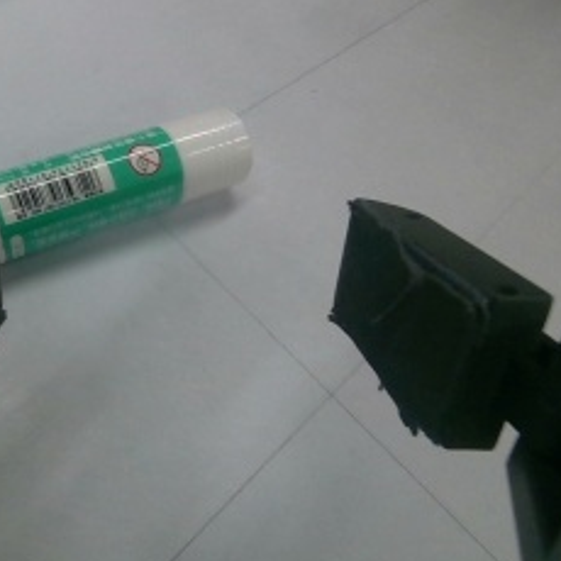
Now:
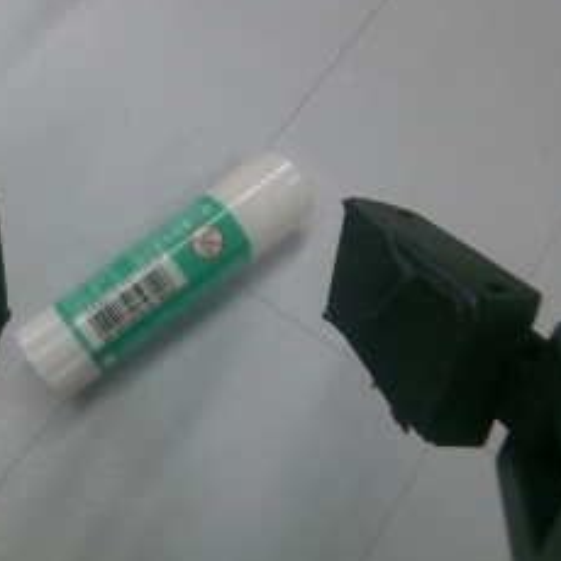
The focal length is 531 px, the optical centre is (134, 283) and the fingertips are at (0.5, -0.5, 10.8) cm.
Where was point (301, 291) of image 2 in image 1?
[226, 252]
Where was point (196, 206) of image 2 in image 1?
[144, 131]
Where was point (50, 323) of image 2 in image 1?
out of view
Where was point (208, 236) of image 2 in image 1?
[147, 154]
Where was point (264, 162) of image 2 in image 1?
[219, 115]
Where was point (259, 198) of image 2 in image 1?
[204, 143]
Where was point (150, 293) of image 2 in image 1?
[76, 189]
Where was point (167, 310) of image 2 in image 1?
[88, 213]
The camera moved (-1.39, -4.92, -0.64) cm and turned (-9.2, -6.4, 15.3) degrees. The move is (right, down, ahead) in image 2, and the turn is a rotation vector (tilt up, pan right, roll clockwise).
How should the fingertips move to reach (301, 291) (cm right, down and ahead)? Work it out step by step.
In image 1: (226, 252)
Lens distortion: small
Corrected for the turn = (226, 252) rotated by (9.2, 6.4, -15.3) degrees = (267, 131)
Shift in y = 131 - 291 = -160 px
Pixels from centre = 131 - 283 = -152 px
Depth = (focal length * move down - pixels from centre * move ahead) / shift = (531 * (-4.92) - (-152) * (-0.64)) / (-160) = (-2612.52 - 97.28) / (-160) = -2709.8 / (-160) = 16.9 cm
Right of the camera = (x - centre x) * depth / focal length = (301 - 134) * 16.9 / 531 = 5.3 cm
Down from the camera = (y - centre y) * depth / focal length = (291 - 283) * 16.9 / 531 = 0.3 cm
From the fingertips = (right, down, depth) - fingertips = (5.3, 0.3, 16.9) - (0.5, -0.5, 10.8) = (4.8, 0.8, 6.1) cm
Would the fingertips close on that exact spot? no
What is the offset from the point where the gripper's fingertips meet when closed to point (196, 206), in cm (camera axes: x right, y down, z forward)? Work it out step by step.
In image 1: (144, 131)
Lens distortion: small
Corrected for the turn = (144, 131) rotated by (9.2, 6.4, -15.3) degrees = (150, 28)
Shift in y = 28 - 206 = -178 px
Pixels from centre = 28 - 283 = -255 px
Depth = (focal length * move down - pixels from centre * move ahead) / shift = (531 * (-4.92) - (-255) * (-0.64)) / (-178) = (-2612.52 - 163.2) / (-178) = -2775.72 / (-178) = 15.6 cm
Right of the camera = (x - centre x) * depth / focal length = (196 - 134) * 15.6 / 531 = 1.8 cm
Down from the camera = (y - centre y) * depth / focal length = (206 - 283) * 15.6 / 531 = -2.3 cm
From the fingertips = (right, down, depth) - fingertips = (1.8, -2.3, 15.6) - (0.5, -0.5, 10.8) = (1.3, -1.8, 4.8) cm
Would the fingertips close on that exact spot? no
